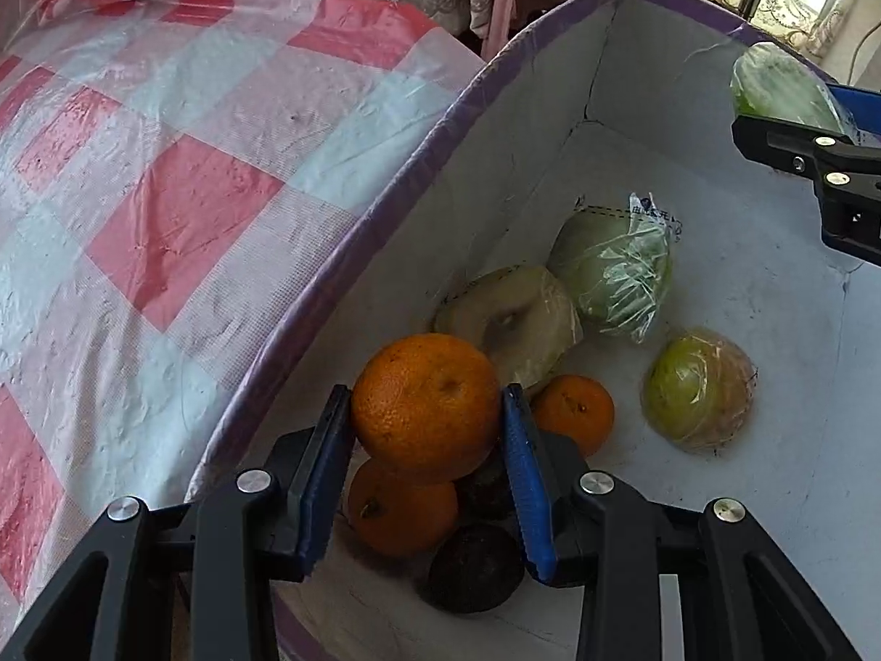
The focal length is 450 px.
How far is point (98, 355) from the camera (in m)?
0.10
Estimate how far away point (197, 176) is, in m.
0.13
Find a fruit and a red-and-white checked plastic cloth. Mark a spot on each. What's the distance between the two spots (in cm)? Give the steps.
Fruit: pixel (425, 400), depth: about 10.4 cm
Red-and-white checked plastic cloth: pixel (115, 158), depth: about 13.6 cm
Offset across the image: about 14.2 cm
Depth offset = 13.6 - 10.4 = 3.2 cm
Total distance = sqrt(offset across the image^2 + depth offset^2) = sqrt(14.2^2 + 3.2^2) = 14.6 cm
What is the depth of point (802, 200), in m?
0.22
